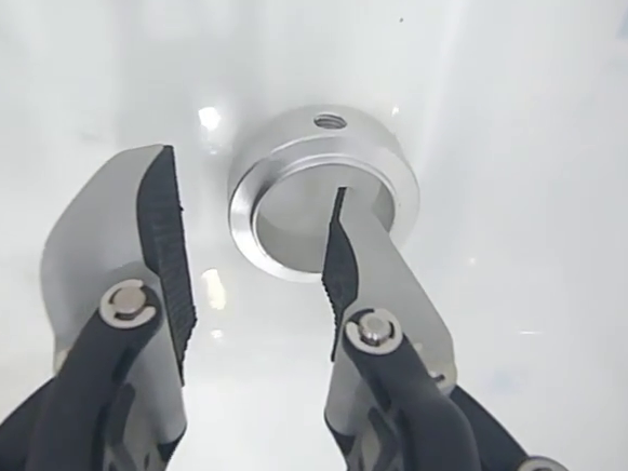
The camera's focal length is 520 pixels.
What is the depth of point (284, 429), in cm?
22.6
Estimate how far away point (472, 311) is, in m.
0.185
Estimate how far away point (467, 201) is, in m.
0.152
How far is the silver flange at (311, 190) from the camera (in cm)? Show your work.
True span: about 4.8 cm
Endpoints: (230, 227), (401, 151)
Span in pixels = sqrt((401 - 230)^2 + (227 - 151)^2) = 187 px
Depth = focal length * true span / span in pixels = 520 * 4.8 / 187 = 13.3 cm
